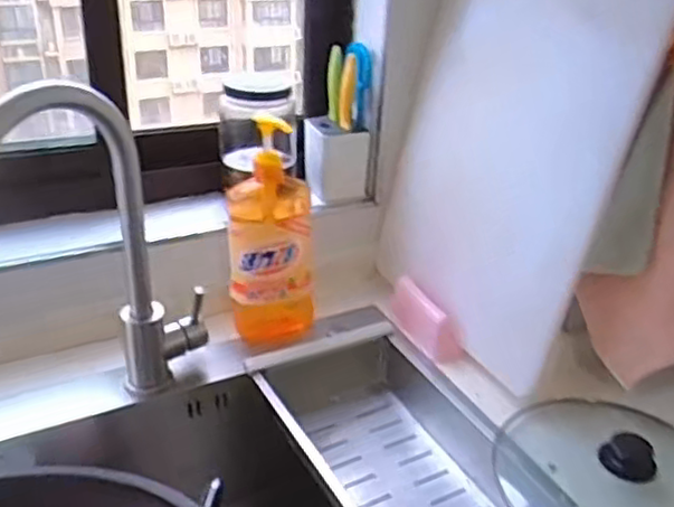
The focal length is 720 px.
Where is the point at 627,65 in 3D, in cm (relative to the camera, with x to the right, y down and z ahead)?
(28.3, -18.3, 67.9)

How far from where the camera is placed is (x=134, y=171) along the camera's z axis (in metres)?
0.711

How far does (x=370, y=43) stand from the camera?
3.144ft

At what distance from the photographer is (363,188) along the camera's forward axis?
103.4cm

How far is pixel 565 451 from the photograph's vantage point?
0.750 m

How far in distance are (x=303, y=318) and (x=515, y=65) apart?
0.418 meters

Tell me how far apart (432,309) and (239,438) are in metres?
0.292

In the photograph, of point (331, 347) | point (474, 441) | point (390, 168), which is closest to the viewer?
point (474, 441)

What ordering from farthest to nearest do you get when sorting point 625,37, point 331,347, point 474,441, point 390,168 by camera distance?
point 390,168, point 331,347, point 474,441, point 625,37

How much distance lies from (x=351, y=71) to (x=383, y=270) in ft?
0.917

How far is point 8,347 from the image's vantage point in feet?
2.882

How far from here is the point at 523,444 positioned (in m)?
0.771

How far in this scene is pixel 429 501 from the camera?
2.525 feet

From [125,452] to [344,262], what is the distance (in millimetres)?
392

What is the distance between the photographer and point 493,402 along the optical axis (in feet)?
2.694

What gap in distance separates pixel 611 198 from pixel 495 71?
21.5cm

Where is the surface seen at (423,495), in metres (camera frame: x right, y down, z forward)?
(0.094, 0.261, 0.775)

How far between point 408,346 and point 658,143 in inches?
15.26

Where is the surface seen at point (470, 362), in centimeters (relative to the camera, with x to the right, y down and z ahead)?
(16.5, 13.4, 88.0)

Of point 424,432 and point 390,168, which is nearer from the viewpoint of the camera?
point 424,432

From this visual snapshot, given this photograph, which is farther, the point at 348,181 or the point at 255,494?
the point at 348,181

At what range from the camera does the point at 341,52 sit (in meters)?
0.978

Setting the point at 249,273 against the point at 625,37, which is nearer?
the point at 625,37
